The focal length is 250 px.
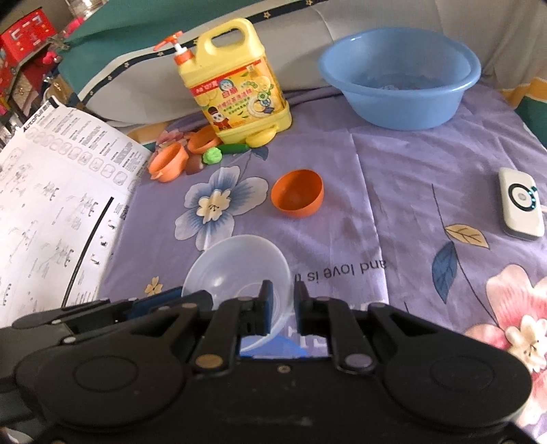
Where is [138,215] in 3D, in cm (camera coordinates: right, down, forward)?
(-30.6, -2.0, 47.6)

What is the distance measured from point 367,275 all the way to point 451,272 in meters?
0.09

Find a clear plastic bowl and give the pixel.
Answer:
(236, 270)

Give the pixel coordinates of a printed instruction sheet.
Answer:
(58, 212)

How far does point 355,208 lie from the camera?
0.30 meters

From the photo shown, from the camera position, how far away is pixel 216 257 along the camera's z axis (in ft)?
0.60

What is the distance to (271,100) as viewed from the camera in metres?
0.40

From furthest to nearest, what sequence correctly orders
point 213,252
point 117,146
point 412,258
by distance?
point 117,146 → point 412,258 → point 213,252

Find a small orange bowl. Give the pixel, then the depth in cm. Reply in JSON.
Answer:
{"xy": [296, 198], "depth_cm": 33.3}

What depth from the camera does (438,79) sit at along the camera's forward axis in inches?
14.44

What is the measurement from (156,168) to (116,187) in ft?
0.51

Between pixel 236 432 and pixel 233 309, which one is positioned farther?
pixel 233 309

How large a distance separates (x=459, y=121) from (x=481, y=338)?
33.3cm

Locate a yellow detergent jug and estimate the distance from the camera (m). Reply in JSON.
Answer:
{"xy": [232, 92], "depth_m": 0.382}

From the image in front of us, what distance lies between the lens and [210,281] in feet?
0.60

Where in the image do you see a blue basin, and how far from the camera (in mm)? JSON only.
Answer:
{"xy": [400, 79], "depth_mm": 416}

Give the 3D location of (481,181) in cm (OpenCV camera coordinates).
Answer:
(25.6, -5.6, 25.0)

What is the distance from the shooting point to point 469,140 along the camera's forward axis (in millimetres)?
289

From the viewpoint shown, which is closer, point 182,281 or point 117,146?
point 182,281

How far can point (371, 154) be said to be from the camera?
0.34 metres

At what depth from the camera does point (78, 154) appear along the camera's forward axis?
50.0 centimetres

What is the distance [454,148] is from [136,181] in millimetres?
719
